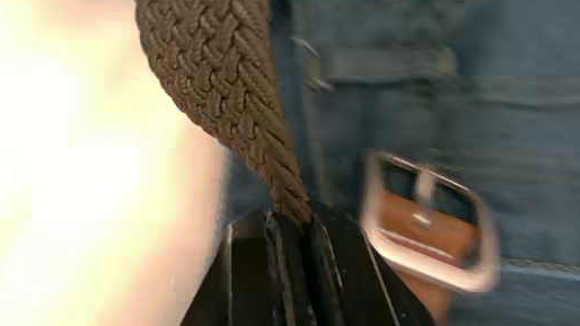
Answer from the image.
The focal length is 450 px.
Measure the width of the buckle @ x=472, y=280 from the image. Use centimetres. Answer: 4.1 centimetres
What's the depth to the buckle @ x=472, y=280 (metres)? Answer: 0.120 metres
